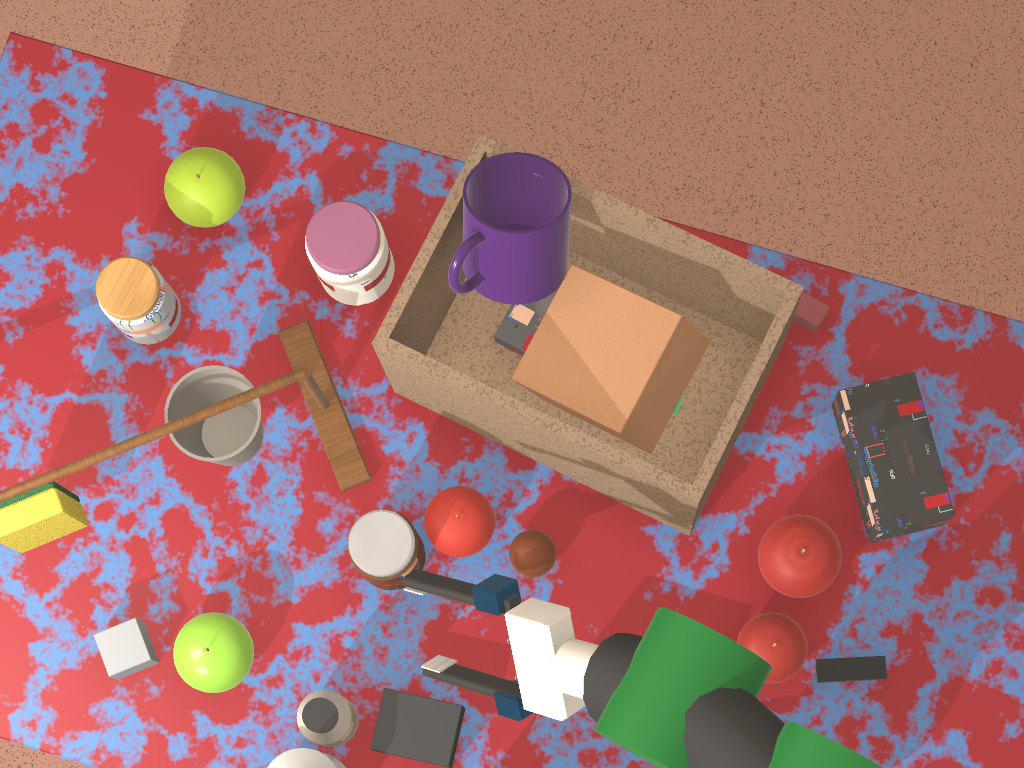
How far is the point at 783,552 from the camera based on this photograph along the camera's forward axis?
6.926ft

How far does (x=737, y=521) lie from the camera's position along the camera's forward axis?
218.3 centimetres

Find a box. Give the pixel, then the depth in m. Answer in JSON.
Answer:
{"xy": [892, 457], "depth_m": 2.115}

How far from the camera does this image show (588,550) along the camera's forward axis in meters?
2.183

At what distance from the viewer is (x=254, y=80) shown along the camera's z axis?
2.980 m

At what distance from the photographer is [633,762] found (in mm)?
2147

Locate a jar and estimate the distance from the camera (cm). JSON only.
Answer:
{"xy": [349, 252], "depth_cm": 211.1}

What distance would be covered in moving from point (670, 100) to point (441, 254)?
3.161ft

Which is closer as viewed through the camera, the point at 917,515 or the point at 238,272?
the point at 917,515

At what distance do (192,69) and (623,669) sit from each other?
1.386 meters

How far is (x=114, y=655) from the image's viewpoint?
2141 mm

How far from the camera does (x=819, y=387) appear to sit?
7.228 ft

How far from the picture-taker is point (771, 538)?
212.3 centimetres

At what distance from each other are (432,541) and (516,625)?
0.246 meters

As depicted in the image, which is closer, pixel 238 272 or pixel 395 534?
pixel 395 534

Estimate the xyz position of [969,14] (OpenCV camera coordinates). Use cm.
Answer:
(56.0, -45.3, 296.1)

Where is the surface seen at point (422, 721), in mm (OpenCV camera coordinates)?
(-78, 295, 2112)

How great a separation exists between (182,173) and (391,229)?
20.0cm

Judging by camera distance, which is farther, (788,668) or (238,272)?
(238,272)
